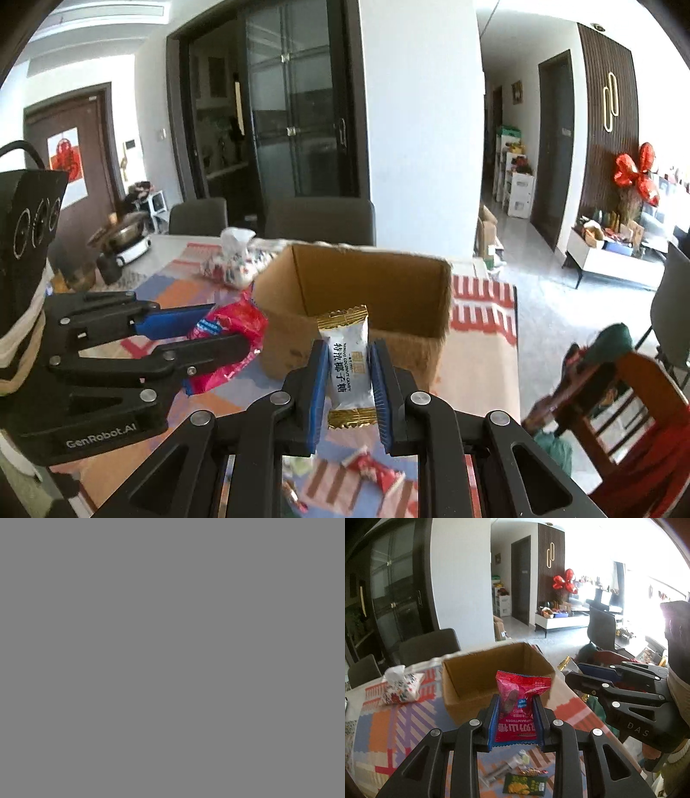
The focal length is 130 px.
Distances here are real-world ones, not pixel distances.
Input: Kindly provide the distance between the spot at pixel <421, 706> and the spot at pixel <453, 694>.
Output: about 17.9 cm
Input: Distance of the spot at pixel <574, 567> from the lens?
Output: about 211.6 cm
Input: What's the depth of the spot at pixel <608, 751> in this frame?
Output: about 4.8 cm
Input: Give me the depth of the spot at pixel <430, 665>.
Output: about 53.2 cm
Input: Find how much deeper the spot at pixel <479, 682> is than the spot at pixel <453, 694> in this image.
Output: about 8.1 cm
